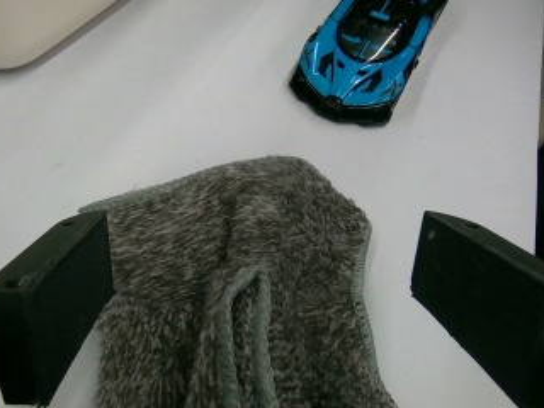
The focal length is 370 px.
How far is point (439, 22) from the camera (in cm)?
27.9
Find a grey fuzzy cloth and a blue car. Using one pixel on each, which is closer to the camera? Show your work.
Grey fuzzy cloth: at (266, 328), depth ≈ 10.2 cm
Blue car: at (361, 53), depth ≈ 22.8 cm
Compare the depths: 10.2 < 22.8
Closer: grey fuzzy cloth
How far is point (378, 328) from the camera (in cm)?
16.9
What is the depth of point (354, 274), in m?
0.168
